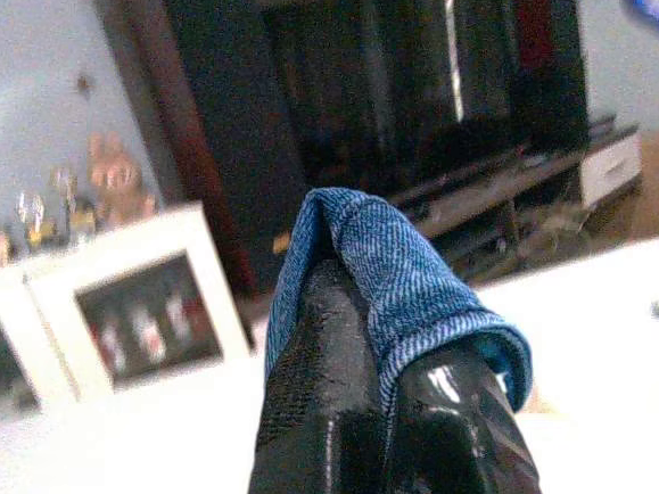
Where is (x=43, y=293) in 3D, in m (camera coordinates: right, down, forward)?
(-0.559, 0.090, 0.899)

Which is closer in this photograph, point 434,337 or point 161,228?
point 434,337

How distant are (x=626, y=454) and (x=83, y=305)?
38.24 inches

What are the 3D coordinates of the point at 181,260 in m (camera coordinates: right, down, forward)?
(-0.336, 0.030, 1.051)

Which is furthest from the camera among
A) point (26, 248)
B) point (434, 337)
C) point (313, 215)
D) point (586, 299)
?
point (26, 248)

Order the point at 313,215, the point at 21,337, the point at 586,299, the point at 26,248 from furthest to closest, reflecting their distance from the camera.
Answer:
the point at 26,248 > the point at 21,337 > the point at 586,299 > the point at 313,215

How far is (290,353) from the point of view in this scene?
0.067m

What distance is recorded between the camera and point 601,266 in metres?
0.646

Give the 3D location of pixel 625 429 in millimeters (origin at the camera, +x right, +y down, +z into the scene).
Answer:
(198, 122, 308)

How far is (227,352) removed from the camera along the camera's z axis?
1.112 m

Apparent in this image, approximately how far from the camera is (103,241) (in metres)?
0.951

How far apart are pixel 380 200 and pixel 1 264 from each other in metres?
1.223

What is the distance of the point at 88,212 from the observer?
3.955 ft

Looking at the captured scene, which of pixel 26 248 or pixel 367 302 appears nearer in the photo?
pixel 367 302

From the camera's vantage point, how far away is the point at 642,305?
1.709 ft

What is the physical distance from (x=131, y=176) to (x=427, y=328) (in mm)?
1293

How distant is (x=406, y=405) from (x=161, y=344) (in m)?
1.111

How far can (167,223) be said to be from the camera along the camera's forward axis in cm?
101.1

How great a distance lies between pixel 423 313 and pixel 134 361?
1113 mm

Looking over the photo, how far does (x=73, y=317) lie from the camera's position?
3.036ft

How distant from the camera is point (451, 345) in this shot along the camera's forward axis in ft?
0.201

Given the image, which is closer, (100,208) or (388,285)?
(388,285)

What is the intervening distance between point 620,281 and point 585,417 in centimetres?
33.0
